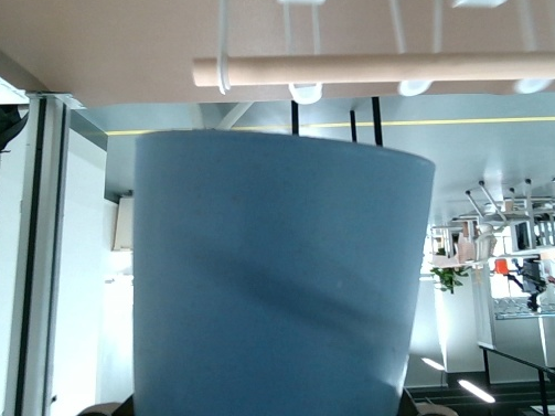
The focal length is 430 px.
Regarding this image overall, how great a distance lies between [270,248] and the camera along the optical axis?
0.08 metres

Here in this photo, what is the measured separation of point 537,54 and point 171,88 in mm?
489

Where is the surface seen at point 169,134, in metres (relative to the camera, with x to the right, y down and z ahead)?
(-0.022, -0.015, 0.091)

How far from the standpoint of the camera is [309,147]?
0.08m

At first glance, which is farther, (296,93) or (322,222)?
(296,93)

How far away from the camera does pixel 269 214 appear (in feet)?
0.27

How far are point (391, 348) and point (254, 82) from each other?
0.528 ft

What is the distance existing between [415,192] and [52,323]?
646 mm

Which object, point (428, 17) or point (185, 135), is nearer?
point (185, 135)

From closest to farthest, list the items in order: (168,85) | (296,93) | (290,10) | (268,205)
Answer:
(268,205)
(296,93)
(290,10)
(168,85)

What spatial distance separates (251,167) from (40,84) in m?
0.61

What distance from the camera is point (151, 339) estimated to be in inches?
3.87

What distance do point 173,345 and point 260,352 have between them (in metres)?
0.02

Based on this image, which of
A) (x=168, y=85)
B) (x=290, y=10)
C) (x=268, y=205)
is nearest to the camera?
(x=268, y=205)

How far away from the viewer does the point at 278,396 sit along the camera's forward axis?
0.09m

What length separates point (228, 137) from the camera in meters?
0.08

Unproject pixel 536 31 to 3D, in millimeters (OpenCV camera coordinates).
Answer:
(301, -205, 475)

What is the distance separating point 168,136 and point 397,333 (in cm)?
6.9

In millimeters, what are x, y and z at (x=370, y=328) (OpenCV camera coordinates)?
(21, 27, 93)

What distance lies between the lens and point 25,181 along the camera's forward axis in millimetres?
613

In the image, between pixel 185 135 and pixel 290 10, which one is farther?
pixel 290 10

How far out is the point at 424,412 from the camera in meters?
0.11

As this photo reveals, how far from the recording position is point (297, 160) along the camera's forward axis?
0.273ft
